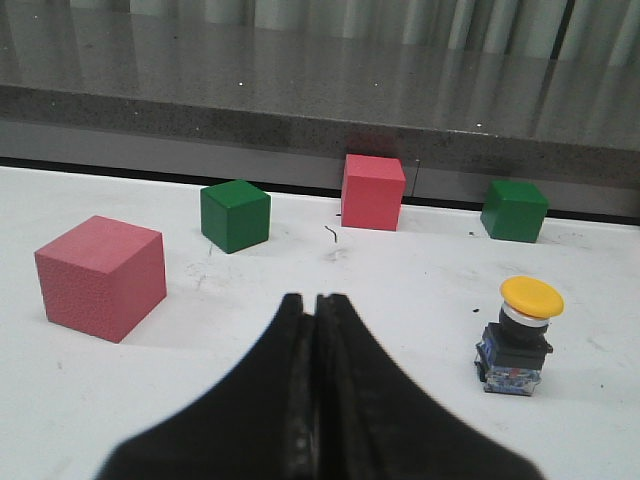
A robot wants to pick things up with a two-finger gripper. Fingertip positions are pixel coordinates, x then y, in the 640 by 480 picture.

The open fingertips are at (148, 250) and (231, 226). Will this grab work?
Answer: No

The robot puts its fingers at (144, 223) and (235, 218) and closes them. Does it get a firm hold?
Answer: No

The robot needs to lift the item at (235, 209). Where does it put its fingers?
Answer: [[193, 227], [280, 222]]

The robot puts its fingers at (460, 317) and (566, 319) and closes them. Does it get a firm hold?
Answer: Yes

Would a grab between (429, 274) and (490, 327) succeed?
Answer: No

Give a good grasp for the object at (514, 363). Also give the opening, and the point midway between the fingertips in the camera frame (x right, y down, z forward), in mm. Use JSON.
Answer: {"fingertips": [[478, 325], [562, 331]], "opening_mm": 56, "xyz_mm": [132, 73, 327]}

